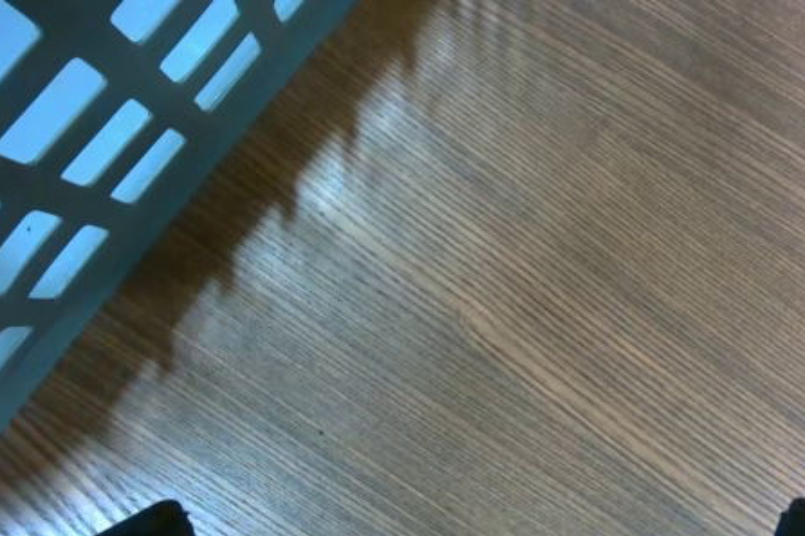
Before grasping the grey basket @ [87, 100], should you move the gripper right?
No.
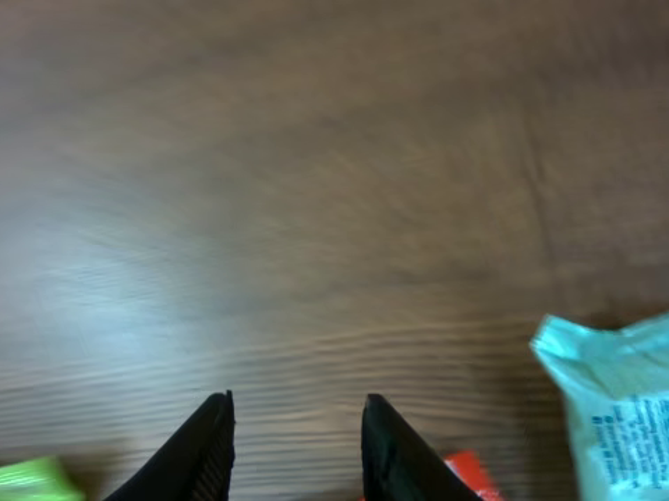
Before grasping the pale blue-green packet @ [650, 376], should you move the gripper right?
Yes.
